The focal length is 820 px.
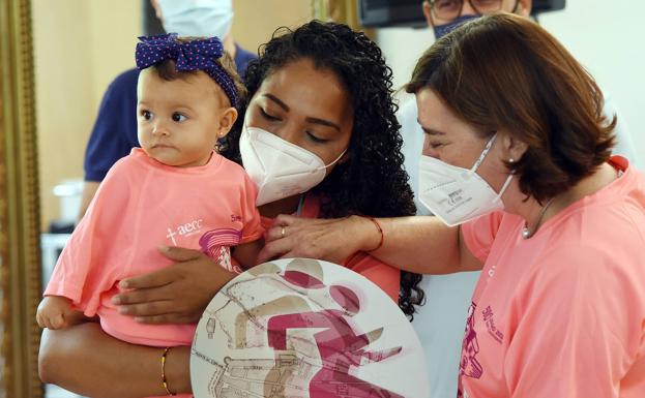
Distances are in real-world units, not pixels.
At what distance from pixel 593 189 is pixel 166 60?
74cm

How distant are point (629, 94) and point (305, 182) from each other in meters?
1.75

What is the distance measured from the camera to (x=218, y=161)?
59.0 inches

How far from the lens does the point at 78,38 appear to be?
2.57 metres

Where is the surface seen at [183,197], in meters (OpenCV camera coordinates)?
(-0.24, 0.00, 1.40)

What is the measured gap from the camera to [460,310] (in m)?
2.17

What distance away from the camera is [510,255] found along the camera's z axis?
4.37ft

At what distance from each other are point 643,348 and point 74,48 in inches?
78.9

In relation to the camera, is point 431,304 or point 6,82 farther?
point 6,82

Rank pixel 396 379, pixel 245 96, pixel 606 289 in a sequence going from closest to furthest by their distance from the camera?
pixel 606 289, pixel 396 379, pixel 245 96

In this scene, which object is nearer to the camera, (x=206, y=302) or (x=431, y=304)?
(x=206, y=302)

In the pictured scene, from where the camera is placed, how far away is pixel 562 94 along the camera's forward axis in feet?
3.92

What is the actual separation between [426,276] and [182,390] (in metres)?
0.90

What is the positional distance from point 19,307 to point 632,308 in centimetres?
209

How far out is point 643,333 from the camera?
1.13 meters

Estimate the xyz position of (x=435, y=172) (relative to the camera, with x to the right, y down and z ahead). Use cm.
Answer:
(19, -4, 136)

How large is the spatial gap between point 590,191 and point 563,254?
0.47ft

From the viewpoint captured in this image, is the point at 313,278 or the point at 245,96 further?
the point at 245,96

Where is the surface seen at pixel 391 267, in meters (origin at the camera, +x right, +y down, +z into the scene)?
(0.14, 0.13, 1.61)

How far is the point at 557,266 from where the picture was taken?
113 centimetres

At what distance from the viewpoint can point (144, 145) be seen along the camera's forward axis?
142 cm

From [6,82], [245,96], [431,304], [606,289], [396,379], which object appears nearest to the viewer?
[606,289]

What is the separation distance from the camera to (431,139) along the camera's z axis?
4.34 ft
